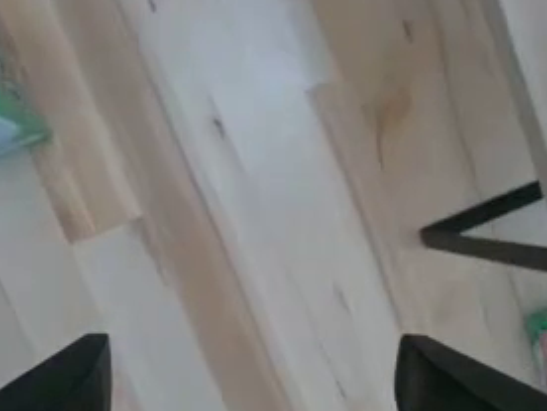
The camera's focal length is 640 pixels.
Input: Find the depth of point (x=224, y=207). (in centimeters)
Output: I'd estimate 36.3 centimeters.
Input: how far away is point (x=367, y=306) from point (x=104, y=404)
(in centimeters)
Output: Estimated: 30.0 centimeters.
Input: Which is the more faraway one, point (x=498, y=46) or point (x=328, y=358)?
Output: Probably point (x=328, y=358).
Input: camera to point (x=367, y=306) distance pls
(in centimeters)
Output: It's about 38.0 centimeters away.
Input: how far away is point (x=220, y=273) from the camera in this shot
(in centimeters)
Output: Roughly 36.3 centimeters.
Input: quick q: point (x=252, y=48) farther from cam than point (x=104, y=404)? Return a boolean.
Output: true
